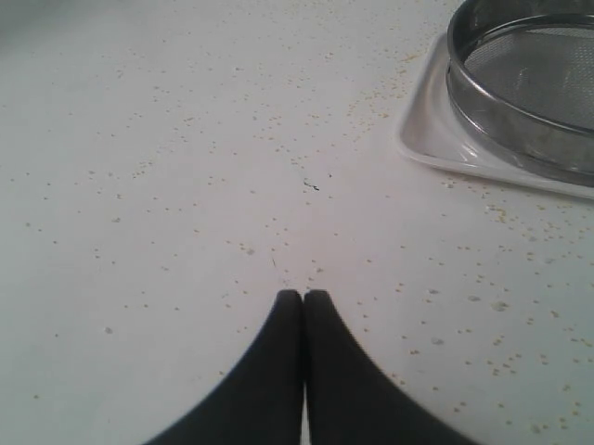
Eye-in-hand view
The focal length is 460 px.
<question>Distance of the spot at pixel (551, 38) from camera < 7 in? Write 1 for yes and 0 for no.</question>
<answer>0</answer>
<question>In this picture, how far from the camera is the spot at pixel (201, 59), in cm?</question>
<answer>46.2 cm or so.</answer>
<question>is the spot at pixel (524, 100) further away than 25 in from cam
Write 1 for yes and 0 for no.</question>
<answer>0</answer>
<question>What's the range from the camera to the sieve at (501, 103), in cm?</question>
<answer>It's about 29.1 cm away.</answer>
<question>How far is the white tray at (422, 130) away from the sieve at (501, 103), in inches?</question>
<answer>Looks like 2.6 in.</answer>
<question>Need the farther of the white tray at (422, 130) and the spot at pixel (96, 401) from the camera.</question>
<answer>Farther: the white tray at (422, 130)</answer>
